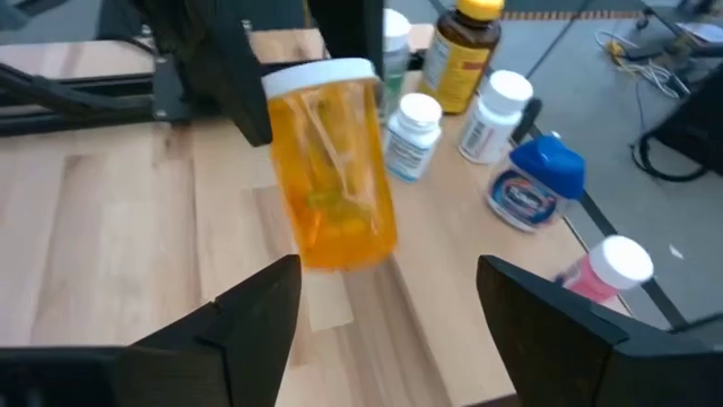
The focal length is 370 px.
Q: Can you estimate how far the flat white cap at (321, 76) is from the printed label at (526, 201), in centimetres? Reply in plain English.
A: The distance separating the printed label at (526, 201) and the flat white cap at (321, 76) is roughly 28.9 centimetres.
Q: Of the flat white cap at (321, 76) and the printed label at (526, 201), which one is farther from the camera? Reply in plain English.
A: Between the printed label at (526, 201) and the flat white cap at (321, 76), the greater distance from the camera belongs to the printed label.
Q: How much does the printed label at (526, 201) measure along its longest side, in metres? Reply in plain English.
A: The object referred to as the printed label at (526, 201) is roughly 0.061 metres long.
